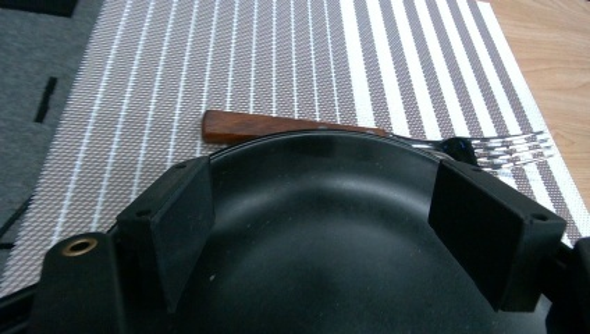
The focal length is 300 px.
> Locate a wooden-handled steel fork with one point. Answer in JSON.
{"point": [277, 124]}
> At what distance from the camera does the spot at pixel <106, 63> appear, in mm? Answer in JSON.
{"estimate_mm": 164}
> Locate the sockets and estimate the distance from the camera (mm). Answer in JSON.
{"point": null, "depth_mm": null}
